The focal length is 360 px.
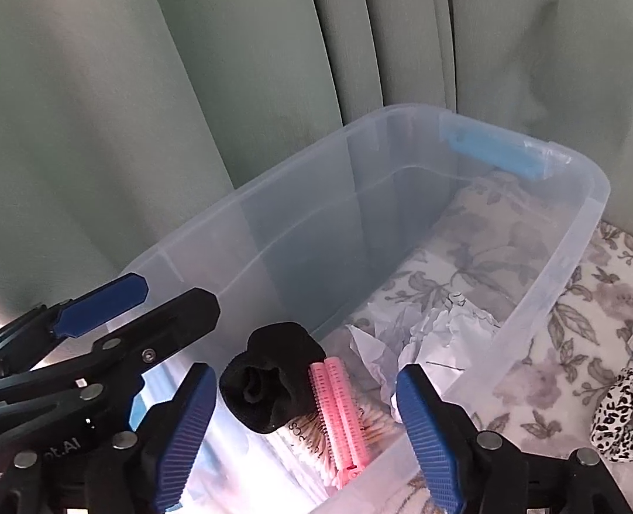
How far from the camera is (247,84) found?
0.275 meters

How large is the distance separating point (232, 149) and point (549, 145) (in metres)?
0.259

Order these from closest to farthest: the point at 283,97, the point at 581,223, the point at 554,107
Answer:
the point at 581,223
the point at 283,97
the point at 554,107

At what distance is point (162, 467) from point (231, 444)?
0.235 meters

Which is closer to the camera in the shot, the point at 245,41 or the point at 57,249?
the point at 57,249

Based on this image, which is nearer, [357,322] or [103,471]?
[103,471]

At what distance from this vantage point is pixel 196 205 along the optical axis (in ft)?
0.820

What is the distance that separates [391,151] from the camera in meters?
0.317

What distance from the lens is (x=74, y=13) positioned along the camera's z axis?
0.455ft

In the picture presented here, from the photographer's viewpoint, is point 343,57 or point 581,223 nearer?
point 581,223

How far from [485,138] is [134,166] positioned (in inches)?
10.33

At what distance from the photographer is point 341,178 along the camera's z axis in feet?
0.999

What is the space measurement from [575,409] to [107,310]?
1.108 ft

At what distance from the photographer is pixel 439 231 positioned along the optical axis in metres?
0.386

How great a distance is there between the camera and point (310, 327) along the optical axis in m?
0.348

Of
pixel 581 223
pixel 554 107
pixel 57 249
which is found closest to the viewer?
pixel 581 223

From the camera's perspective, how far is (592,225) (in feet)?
0.507

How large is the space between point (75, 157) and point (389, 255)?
0.305m

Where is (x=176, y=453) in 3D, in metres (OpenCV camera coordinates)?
(-0.033, 0.047, 0.072)

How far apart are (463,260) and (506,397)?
0.155 metres

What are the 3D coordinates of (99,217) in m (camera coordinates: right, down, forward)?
(-0.147, -0.028, 0.212)

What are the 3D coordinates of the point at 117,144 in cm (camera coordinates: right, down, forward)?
(-12.8, -7.5, 19.9)

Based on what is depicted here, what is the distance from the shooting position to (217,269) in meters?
0.259
